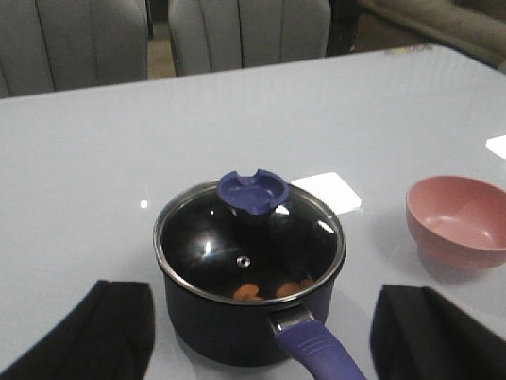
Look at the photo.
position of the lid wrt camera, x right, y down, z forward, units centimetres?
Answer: -1.2, 2.0, 39.1
